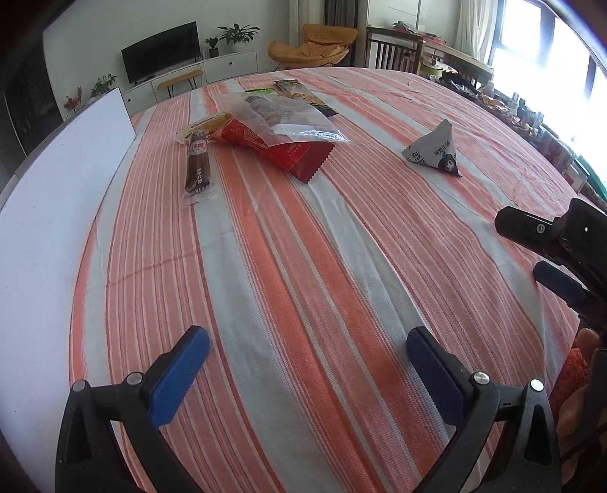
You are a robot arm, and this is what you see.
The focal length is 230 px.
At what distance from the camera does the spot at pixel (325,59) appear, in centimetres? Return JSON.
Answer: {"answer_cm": 135.3}
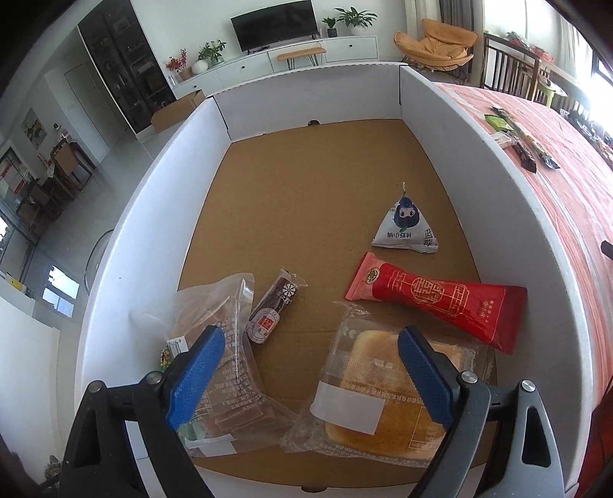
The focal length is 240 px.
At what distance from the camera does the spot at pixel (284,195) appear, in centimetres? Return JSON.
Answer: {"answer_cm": 25.5}
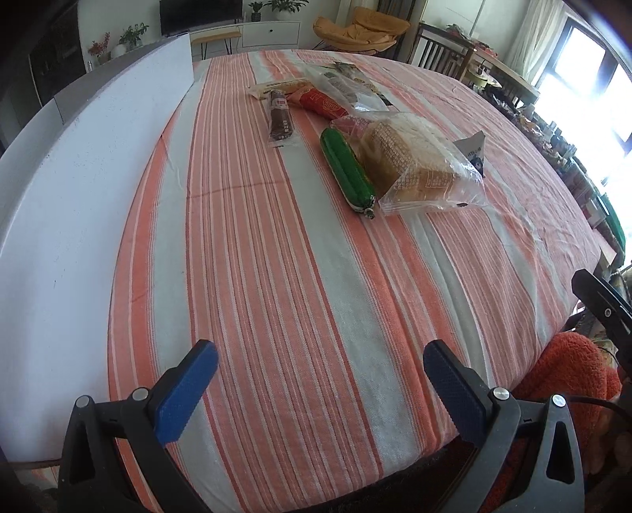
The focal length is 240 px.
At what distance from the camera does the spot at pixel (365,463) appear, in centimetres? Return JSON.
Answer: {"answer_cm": 10.6}
